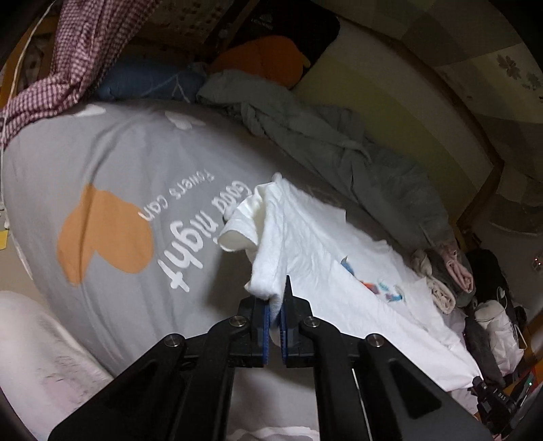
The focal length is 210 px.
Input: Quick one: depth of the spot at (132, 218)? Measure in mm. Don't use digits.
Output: one hundred seventy-three millimetres
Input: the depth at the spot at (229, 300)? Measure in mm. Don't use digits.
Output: one hundred seventy-nine millimetres
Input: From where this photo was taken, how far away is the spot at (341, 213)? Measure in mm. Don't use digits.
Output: four hundred seventy-eight millimetres
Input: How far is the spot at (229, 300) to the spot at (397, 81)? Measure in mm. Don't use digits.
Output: one thousand three hundred forty-two millimetres
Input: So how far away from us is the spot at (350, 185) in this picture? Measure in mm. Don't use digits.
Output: six hundred sixty-four millimetres
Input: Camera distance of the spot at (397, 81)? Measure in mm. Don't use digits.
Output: eight hundred nine millimetres
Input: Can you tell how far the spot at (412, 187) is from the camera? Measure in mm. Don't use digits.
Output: eight hundred eighteen millimetres
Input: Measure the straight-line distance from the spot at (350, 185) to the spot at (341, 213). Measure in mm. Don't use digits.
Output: two hundred thirty-nine millimetres
